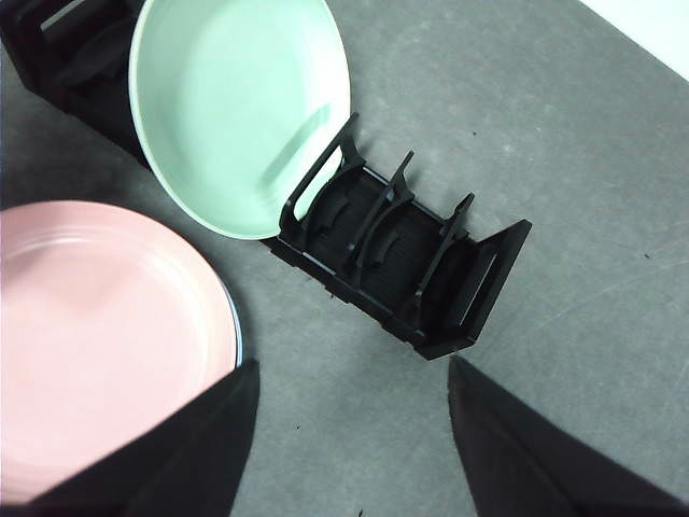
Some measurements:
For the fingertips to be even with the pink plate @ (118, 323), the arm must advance 20.4 centimetres.
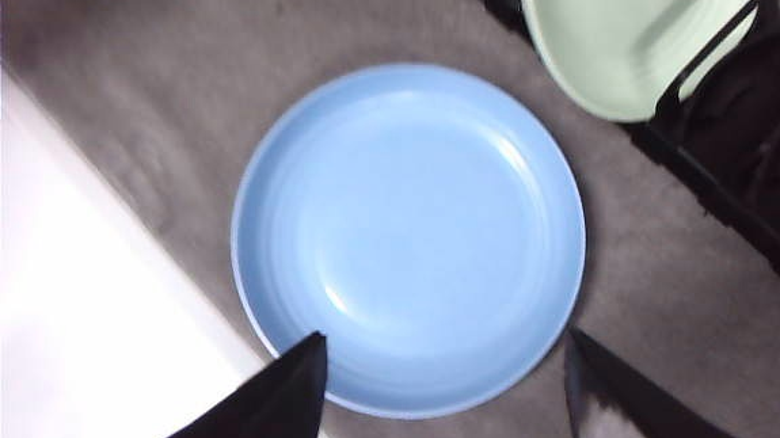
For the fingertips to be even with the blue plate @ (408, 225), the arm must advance 23.5 centimetres.
